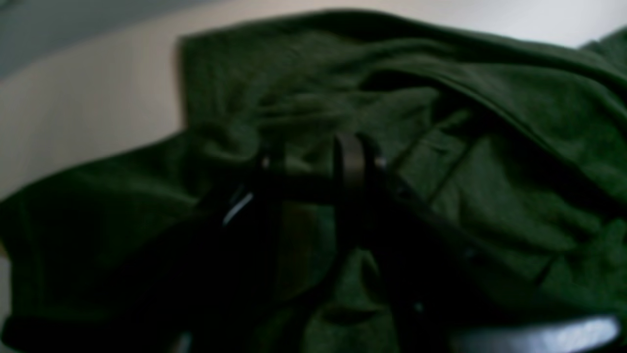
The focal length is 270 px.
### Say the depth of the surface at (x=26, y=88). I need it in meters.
Roughly 0.167 meters.

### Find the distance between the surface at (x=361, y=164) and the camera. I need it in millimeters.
Roughly 94 millimeters.

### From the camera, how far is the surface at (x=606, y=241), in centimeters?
Roughly 13.9 centimeters.

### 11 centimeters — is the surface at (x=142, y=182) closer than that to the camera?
No.

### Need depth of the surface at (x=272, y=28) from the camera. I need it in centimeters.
Roughly 17.6 centimeters.

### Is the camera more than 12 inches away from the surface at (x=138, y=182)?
No.

